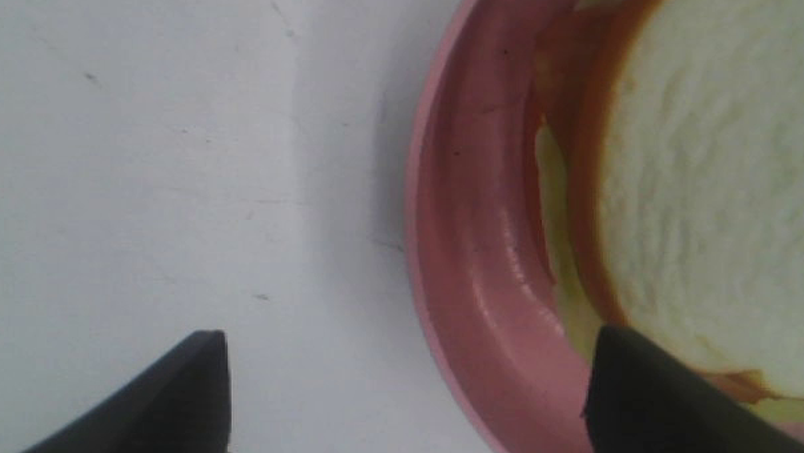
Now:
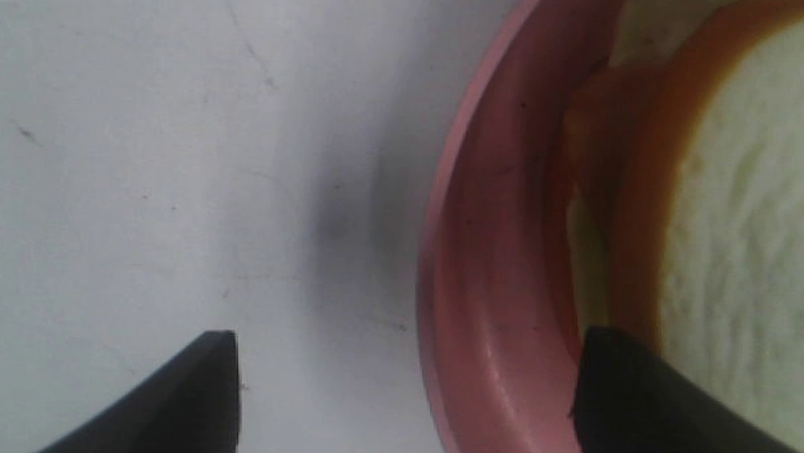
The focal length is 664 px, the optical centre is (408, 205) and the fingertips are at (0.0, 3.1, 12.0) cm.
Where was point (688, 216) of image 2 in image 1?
[623, 128]
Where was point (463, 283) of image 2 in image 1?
[451, 209]
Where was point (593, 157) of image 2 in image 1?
[553, 87]
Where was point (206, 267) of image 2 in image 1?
[234, 192]
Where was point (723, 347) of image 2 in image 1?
[654, 240]
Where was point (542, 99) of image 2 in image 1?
[522, 46]
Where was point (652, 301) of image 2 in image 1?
[593, 201]
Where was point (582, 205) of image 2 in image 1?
[547, 131]
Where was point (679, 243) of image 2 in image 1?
[615, 150]
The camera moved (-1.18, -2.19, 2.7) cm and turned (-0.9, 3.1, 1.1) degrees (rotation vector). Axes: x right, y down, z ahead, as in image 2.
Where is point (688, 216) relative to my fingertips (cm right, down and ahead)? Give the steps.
In image 1: (623, 128)
Lens distortion: small
Corrected for the turn = (623, 128) rotated by (0.9, -3.1, -1.1) degrees = (583, 115)
Shift in x = 583 - 688 = -105 px
Pixels from centre = 583 - 408 = 175 px
Depth = (focal length × move right - pixels from centre × move ahead) / shift = (664 × (-1.18) - 175 × 2.7) / (-105) = (-783.52 - 472.5) / (-105) = -1256.02 / (-105) = 12.0 cm
Right of the camera = (x - centre x) × depth / focal length = (688 - 408) × 12.0 / 664 = 5.1 cm
Down from the camera = (y - centre y) × depth / focal length = (216 - 205) × 12.0 / 664 = 0.2 cm
Offset = (right, down, depth) - fingertips = (5.1, 0.2, 12.0) - (0.0, 3.1, 12.0) = (5.1, -2.9, 0.0) cm
Between the fingers? no
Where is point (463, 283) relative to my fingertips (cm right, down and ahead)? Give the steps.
In image 1: (451, 209)
Lens distortion: small
Corrected for the turn = (451, 209) rotated by (0.9, -3.1, -1.1) degrees = (415, 198)
Shift in y = 198 - 283 = -85 px
Pixels from centre = 198 - 205 = -7 px
Depth = (focal length × move down - pixels from centre × move ahead) / shift = (664 × (-2.19) - (-7) × 2.7) / (-85) = (-1454.16 - (-18.9)) / (-85) = -1435.26 / (-85) = 16.9 cm
Right of the camera = (x - centre x) × depth / focal length = (463 - 408) × 16.9 / 664 = 1.4 cm
Down from the camera = (y - centre y) × depth / focal length = (283 - 205) × 16.9 / 664 = 2.0 cm
Offset = (right, down, depth) - fingertips = (1.4, 2.0, 16.9) - (0.0, 3.1, 12.0) = (1.4, -1.1, 4.9) cm
Between the fingers? no
